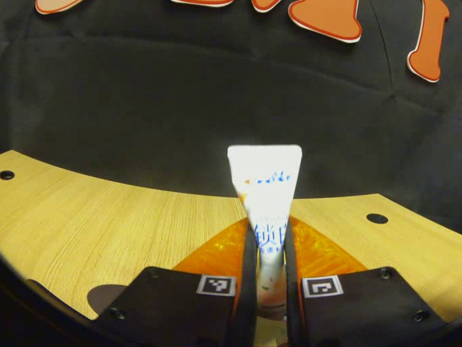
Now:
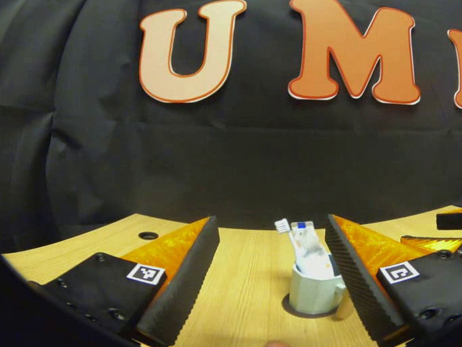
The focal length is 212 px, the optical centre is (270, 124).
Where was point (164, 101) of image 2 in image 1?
[43, 13]
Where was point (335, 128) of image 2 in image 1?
[216, 49]
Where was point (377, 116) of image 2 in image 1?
[290, 44]
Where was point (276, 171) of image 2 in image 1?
[128, 102]
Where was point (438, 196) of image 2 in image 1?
[363, 177]
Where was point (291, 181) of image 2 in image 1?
[145, 119]
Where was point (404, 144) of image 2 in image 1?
[323, 95]
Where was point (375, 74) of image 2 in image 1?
out of view
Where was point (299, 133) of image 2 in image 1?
[164, 49]
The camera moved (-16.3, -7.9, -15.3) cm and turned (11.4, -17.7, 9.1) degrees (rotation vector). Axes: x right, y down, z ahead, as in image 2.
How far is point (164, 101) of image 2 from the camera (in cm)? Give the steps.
In image 1: (43, 13)
Lens distortion: too large to triangulate
Estimated depth: about 52.6 cm
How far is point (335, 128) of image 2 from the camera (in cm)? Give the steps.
In image 1: (216, 49)
Lens distortion: too large to triangulate
Estimated depth: about 52.0 cm
